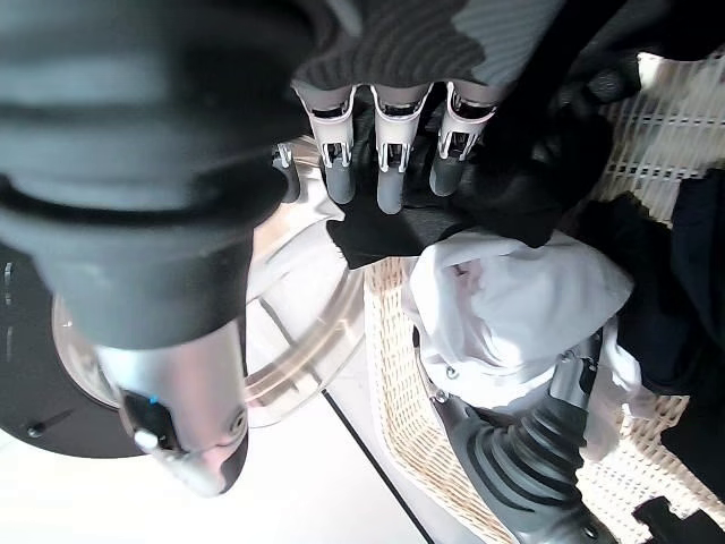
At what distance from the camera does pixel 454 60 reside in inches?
2.76

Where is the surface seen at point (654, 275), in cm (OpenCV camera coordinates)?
(17.5, -0.8, 20.2)

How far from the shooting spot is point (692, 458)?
207 mm

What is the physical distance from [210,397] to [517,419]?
0.182m

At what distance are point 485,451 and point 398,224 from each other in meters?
0.130

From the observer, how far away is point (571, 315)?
18.7cm

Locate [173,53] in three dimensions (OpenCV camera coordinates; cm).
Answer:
(-1.9, -2.6, 4.0)

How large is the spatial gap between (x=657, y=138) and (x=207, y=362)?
275mm

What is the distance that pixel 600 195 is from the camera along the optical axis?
241 millimetres

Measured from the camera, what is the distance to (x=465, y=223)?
19.3 centimetres

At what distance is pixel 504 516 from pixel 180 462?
0.172 meters

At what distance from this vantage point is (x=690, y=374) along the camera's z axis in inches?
7.79

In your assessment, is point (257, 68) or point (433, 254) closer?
point (257, 68)

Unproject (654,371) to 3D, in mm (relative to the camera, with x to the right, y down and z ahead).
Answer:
(175, 46, 203)

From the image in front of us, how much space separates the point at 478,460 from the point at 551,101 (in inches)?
7.65

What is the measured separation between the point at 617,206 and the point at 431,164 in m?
0.143

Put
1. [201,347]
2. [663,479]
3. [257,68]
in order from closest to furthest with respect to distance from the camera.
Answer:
[257,68] < [201,347] < [663,479]

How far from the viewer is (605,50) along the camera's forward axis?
0.163 meters

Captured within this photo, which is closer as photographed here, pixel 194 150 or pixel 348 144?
pixel 194 150

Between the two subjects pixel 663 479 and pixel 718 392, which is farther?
pixel 663 479

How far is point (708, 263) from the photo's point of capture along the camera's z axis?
179mm

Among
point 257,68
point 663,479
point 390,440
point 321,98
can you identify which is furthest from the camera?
point 390,440

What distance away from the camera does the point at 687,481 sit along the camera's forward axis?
0.891ft
